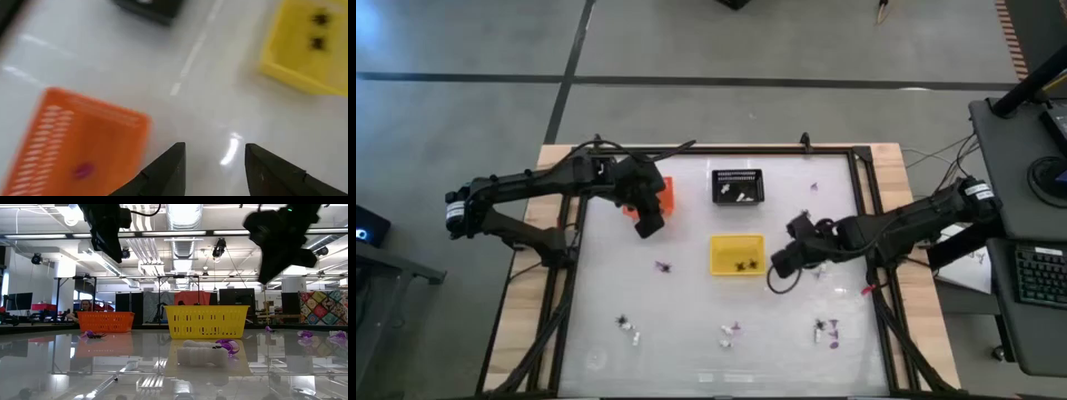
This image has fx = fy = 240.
A string stretched from the point at 143,55 to the orange basket at 73,154 would measure 151 mm.
The z-distance from the camera to the orange basket at 73,154 is 290 mm.
The estimated depth of the point at 51,25 from the camera is 333 mm.
The distance of the point at 328,116 from the point at 115,17 is about 317 mm.
Along the camera's viewing axis, the point at 143,55 is 321 mm out.
The estimated distance from the point at 51,25 to the point at 103,192 is 228 mm.
